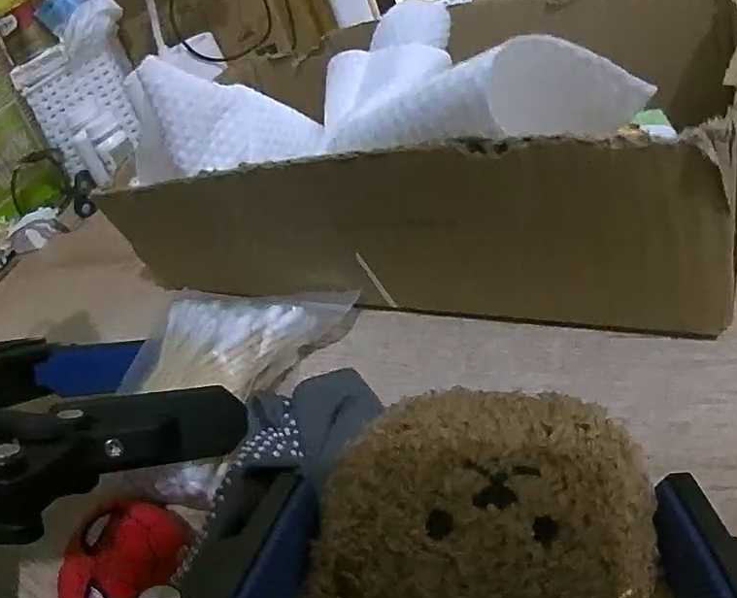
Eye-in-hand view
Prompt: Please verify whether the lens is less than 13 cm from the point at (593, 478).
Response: Yes.

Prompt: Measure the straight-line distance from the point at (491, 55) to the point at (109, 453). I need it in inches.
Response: 4.9 in.

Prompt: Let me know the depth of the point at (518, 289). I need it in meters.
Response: 0.167 m.

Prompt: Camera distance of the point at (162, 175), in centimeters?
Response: 22.4 cm.

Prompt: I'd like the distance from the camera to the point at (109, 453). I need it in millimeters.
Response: 134 mm.

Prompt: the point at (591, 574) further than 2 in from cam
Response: Yes.

